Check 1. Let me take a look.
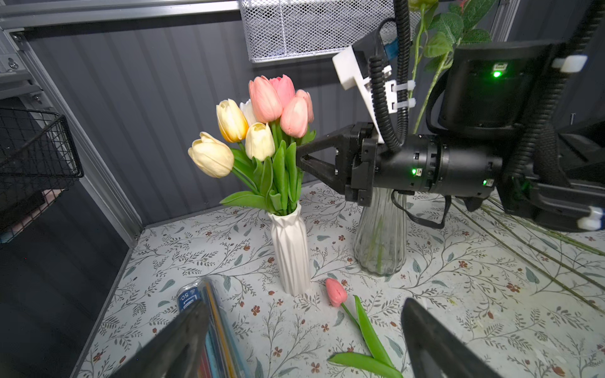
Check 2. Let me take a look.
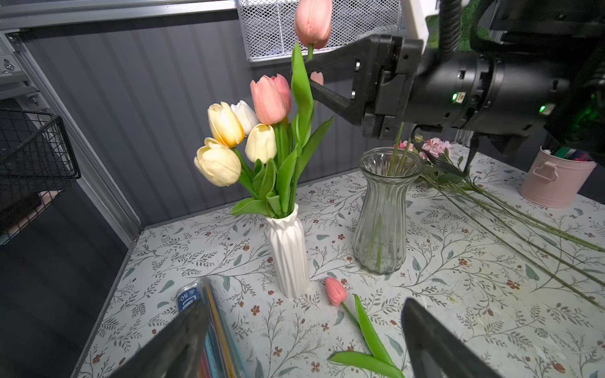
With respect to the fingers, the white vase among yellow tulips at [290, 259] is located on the left.
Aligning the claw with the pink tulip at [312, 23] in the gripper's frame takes 9 mm to the right and 125 mm up.
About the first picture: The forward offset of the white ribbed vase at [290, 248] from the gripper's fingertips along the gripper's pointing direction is 194 mm.
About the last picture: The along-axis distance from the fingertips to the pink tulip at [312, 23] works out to 160 mm.
